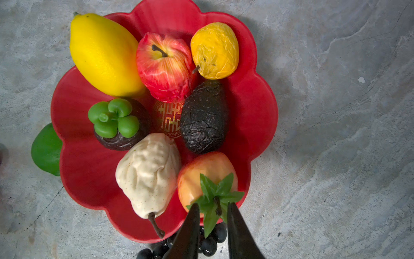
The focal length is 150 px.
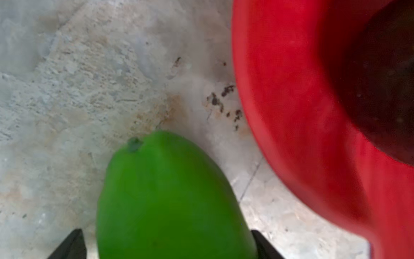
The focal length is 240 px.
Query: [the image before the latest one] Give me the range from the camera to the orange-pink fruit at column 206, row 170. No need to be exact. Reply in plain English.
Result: The camera is separated from the orange-pink fruit at column 206, row 170 by 5 inches.
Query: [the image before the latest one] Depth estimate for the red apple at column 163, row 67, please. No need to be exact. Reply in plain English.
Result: The camera sees the red apple at column 163, row 67 at a depth of 6 inches.
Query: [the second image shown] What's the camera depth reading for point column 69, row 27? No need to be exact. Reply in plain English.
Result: Point column 69, row 27 has a depth from the camera of 3 inches.
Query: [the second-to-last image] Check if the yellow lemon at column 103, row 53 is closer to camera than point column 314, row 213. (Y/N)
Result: Y
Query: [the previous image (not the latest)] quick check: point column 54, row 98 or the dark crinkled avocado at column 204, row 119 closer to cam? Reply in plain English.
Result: Out of point column 54, row 98 and the dark crinkled avocado at column 204, row 119, closest to the camera is the dark crinkled avocado at column 204, row 119.
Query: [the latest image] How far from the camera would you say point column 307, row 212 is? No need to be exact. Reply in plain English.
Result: Point column 307, row 212 has a depth from the camera of 5 inches.
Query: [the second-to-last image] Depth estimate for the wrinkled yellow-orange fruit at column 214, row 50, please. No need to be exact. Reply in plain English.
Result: The z-distance from the camera to the wrinkled yellow-orange fruit at column 214, row 50 is 6 inches.
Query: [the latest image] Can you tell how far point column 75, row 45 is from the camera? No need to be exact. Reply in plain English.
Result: The range from the camera to point column 75, row 45 is 4 inches.
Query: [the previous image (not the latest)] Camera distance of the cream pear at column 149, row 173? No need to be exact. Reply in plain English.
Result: The estimated depth of the cream pear at column 149, row 173 from the camera is 5 inches.
